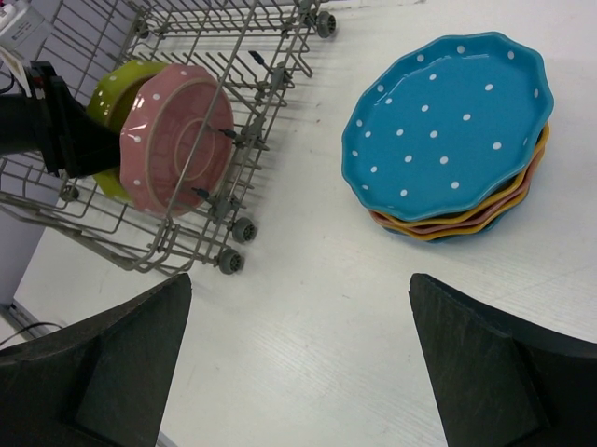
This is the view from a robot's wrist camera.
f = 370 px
Question: In a per-half count of items, which half's total, left or right, does the pink plate at (169, 112) add to? Format: JSON
Answer: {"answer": "left"}

Question: Which edge of the photo, right or left, is the yellow plate at (113, 98) nearer to? Format: JSON
Answer: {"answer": "left"}

